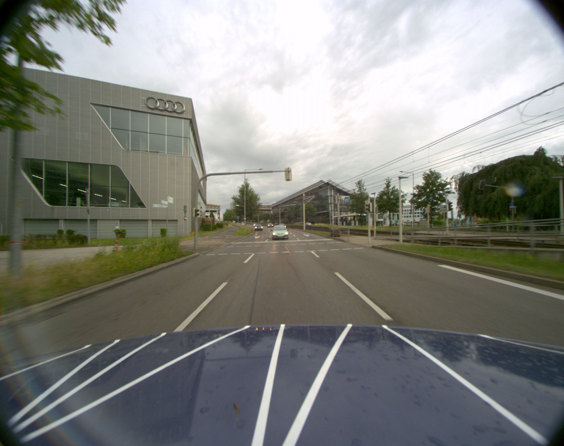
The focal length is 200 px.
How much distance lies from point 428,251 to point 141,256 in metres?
12.3

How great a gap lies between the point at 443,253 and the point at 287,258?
6627 mm

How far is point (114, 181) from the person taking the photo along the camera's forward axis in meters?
52.8

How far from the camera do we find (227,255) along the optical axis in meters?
11.5

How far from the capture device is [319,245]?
14.8 meters

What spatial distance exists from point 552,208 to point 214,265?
1407 inches

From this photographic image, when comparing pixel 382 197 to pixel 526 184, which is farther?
pixel 382 197

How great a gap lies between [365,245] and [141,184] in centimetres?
3404

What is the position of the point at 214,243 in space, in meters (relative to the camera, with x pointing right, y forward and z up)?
(-6.27, 18.13, -1.68)

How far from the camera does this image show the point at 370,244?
13403mm

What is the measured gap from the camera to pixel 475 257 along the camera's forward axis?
7144 millimetres

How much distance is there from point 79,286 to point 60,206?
35.1m

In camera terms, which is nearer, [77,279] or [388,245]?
[77,279]

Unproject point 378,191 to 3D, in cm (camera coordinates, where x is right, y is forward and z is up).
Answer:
(2198, 4538, 770)

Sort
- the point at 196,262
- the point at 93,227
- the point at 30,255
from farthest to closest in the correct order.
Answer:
the point at 93,227 > the point at 30,255 > the point at 196,262

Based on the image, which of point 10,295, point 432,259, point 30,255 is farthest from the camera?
point 30,255

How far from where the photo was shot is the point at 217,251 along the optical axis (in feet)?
43.5

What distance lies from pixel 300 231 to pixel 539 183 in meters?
31.1

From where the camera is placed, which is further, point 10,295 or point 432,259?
point 432,259

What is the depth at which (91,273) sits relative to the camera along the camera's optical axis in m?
6.08

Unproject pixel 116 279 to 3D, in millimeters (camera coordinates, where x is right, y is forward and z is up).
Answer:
(-5052, 6013, -1636)

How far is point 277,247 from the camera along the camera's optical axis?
48.7 feet

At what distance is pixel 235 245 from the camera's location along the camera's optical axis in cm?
1736
